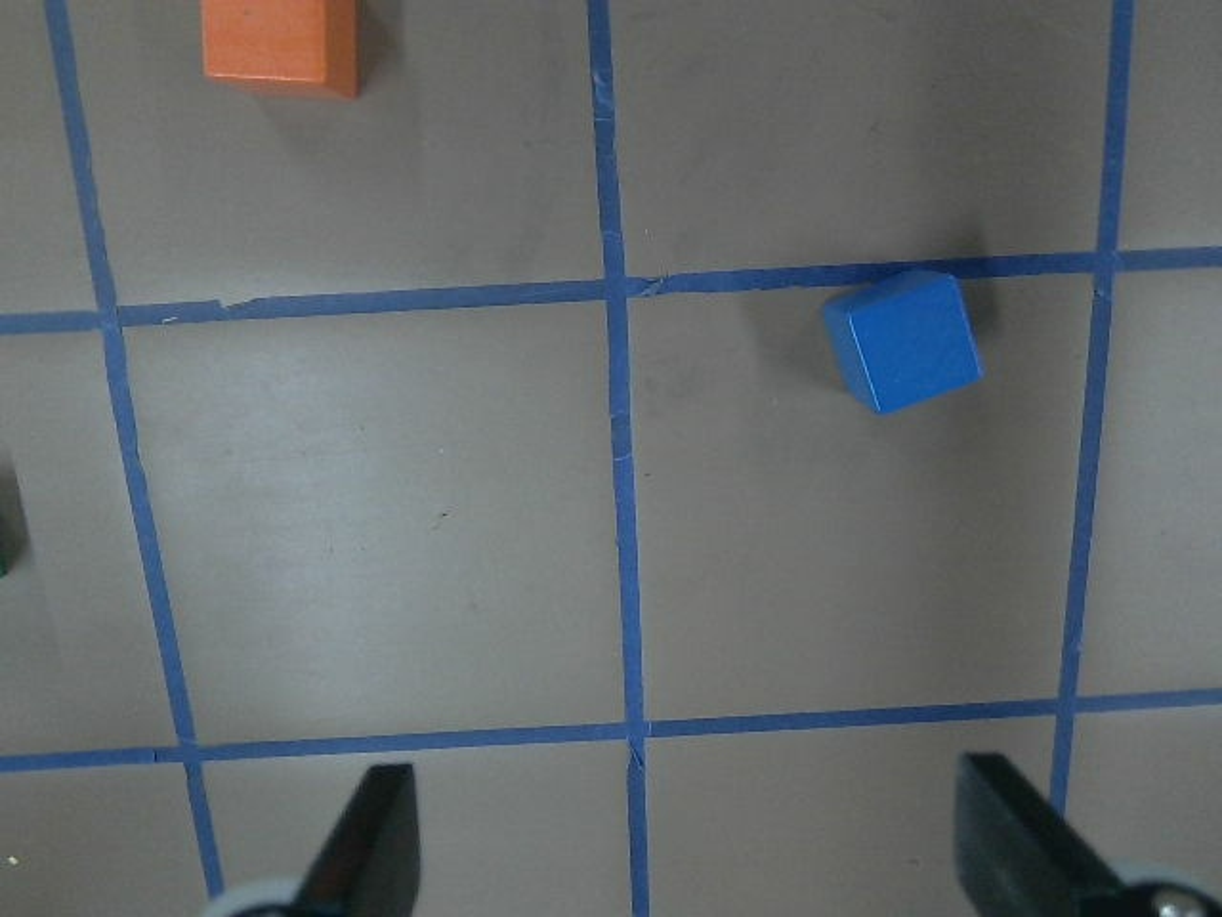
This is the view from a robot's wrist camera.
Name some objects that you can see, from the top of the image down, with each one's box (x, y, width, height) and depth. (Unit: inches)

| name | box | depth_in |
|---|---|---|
| orange cube | [200, 0, 159, 97] | 13.8 |
| blue cube | [823, 271, 160, 142] | 14.9 |

